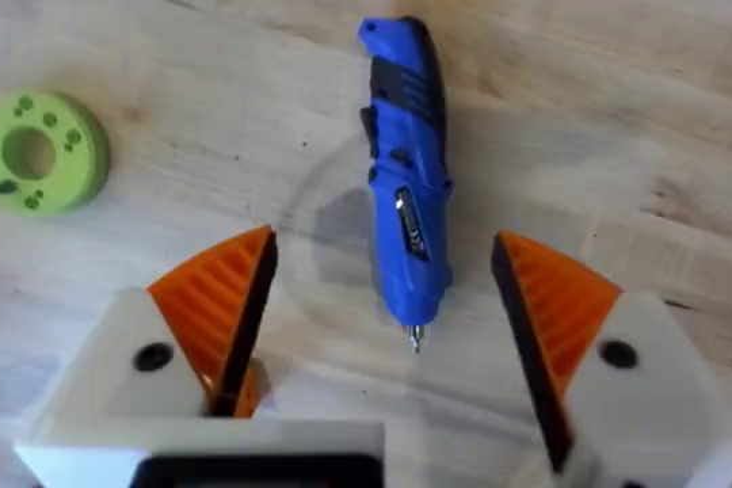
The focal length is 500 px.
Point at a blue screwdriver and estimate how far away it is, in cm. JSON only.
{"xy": [403, 117], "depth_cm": 31.1}
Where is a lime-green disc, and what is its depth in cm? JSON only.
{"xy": [38, 155], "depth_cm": 35.5}
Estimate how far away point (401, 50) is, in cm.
30.6
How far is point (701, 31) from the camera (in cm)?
33.3
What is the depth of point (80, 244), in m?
0.37
